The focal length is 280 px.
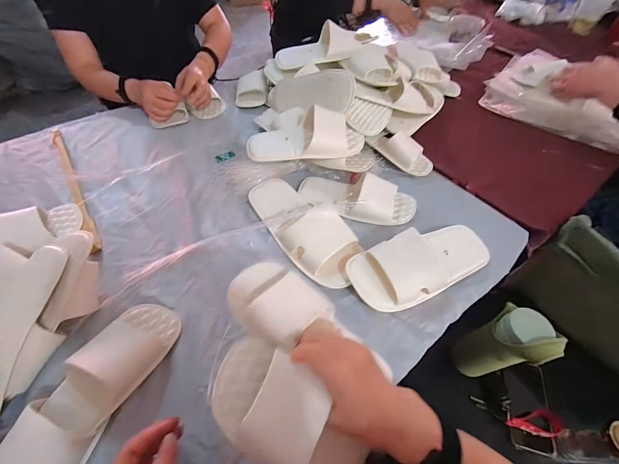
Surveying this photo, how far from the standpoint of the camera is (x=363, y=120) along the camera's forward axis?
0.622 metres

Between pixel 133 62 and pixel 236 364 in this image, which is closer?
pixel 236 364

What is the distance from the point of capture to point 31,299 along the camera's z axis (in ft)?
1.288

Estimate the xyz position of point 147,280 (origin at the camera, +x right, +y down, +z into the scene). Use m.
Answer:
(-0.274, 0.081, 0.473)

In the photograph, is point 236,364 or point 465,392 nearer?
point 236,364

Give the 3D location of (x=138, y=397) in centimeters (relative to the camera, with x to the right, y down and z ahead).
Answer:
(-22.9, 22.2, 37.5)

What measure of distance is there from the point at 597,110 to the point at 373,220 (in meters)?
0.669

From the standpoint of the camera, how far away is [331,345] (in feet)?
0.891

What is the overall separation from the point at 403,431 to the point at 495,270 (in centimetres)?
37.7

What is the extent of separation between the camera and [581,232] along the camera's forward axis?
529 millimetres

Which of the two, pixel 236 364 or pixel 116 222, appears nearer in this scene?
pixel 236 364

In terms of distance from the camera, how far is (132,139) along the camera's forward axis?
699 mm

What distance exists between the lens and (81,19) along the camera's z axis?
0.752 metres

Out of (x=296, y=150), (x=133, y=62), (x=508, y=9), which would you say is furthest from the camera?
(x=508, y=9)

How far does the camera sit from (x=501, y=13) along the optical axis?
1.309 metres

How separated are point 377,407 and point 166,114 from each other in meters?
0.791

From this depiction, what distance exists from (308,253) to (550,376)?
0.843 metres

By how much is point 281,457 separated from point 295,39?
4.652ft

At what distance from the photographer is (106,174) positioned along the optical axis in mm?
624

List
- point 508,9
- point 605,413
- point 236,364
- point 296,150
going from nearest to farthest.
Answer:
1. point 236,364
2. point 296,150
3. point 605,413
4. point 508,9

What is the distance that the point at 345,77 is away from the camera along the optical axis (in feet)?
1.948

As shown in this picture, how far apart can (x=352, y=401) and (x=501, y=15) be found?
1.782m

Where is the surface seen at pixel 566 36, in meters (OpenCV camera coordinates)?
(1.143, -0.871, 1.244)
